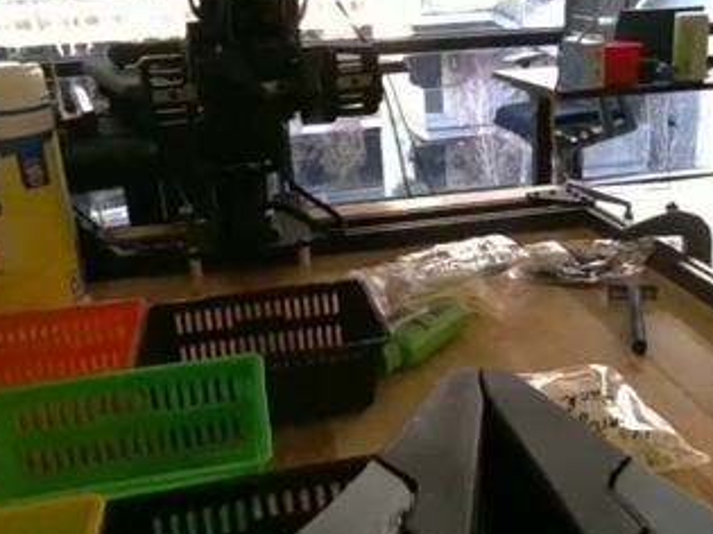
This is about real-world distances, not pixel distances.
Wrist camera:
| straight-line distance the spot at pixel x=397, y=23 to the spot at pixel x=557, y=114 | 1.06 m. |
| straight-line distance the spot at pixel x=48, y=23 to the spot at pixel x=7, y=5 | 0.18 m. |
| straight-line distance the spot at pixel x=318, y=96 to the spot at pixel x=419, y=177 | 3.18 m. |
